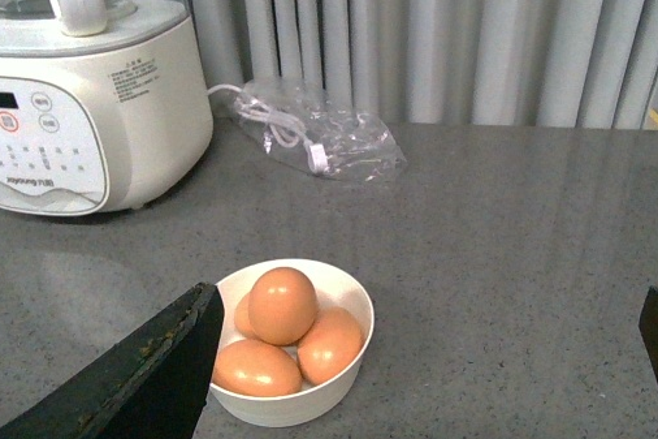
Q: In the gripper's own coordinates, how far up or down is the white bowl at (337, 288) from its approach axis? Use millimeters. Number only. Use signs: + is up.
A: -184
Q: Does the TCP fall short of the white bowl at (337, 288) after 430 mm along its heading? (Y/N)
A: N
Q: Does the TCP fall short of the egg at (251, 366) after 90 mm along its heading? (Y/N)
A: Y
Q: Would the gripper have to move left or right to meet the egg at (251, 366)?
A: left
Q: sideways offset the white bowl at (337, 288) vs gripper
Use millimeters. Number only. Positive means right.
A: -40
